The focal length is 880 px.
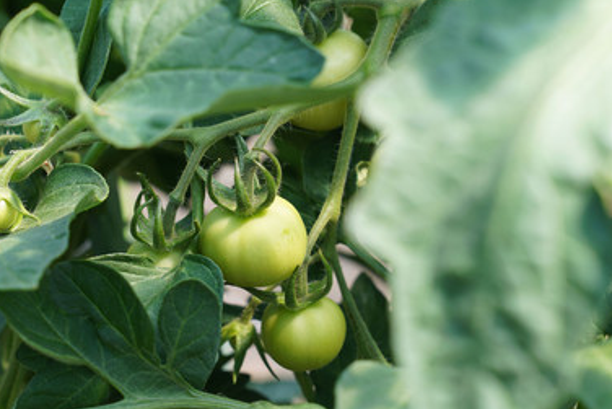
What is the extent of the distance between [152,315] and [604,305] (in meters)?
0.16

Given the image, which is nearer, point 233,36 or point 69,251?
point 233,36

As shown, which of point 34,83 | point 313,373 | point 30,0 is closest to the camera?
point 34,83

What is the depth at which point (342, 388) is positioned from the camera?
9.2 inches

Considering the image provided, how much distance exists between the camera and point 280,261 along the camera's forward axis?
1.04 feet

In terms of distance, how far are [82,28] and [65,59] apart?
14cm

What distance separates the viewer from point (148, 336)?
0.99 ft

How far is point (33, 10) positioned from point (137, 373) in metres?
0.14

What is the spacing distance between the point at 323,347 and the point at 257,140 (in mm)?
83

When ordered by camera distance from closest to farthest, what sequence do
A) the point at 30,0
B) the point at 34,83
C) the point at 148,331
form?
the point at 34,83 < the point at 148,331 < the point at 30,0

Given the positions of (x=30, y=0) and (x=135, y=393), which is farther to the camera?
(x=30, y=0)

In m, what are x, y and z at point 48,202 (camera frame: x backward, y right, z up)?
(-0.32, -0.10, 0.00)

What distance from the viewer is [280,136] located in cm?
43

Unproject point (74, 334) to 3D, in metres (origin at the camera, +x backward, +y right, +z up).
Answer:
(-0.31, -0.08, -0.05)

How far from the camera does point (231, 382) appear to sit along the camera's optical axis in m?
0.42

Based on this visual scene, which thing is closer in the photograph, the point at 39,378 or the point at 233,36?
the point at 233,36

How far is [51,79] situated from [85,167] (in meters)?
0.10

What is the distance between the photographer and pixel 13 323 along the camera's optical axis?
0.30 m

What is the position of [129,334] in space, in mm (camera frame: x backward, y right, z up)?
(-308, -63, -46)

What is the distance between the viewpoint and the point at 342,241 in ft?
1.26

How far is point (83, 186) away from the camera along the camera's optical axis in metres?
0.31

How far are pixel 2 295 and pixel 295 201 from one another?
0.14 metres

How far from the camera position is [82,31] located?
360 millimetres
